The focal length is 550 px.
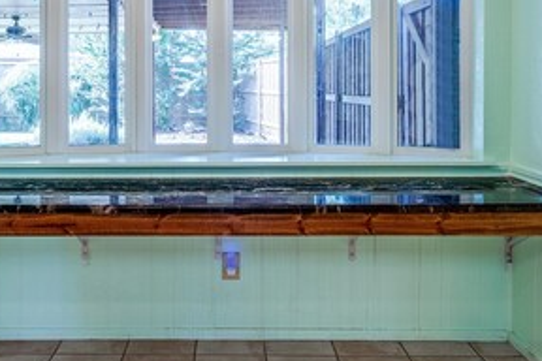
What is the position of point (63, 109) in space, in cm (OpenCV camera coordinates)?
(-104, -35, 260)

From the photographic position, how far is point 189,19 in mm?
2682

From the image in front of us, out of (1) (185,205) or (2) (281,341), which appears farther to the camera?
(2) (281,341)

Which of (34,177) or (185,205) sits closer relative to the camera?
(185,205)

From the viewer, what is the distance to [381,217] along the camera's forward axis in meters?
2.03

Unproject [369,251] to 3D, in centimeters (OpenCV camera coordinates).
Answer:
(43, 30, 263)

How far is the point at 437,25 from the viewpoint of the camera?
2.62 meters

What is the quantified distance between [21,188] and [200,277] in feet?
2.94

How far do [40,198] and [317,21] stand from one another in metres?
1.56

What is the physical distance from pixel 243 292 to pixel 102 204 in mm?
909

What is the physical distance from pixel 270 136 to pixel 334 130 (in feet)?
1.06

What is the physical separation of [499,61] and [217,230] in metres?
1.50

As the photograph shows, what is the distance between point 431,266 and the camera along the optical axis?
2660mm

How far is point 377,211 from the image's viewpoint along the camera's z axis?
6.66 feet

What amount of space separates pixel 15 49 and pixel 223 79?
1.03m

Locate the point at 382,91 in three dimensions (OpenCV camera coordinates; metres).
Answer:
(0.54, -0.45, 2.70)

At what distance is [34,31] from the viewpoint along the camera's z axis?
8.20 feet

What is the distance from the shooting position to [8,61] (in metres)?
2.48

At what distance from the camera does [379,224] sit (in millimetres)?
2039

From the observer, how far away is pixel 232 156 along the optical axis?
8.58 feet

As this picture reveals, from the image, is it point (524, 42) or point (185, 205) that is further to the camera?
point (524, 42)
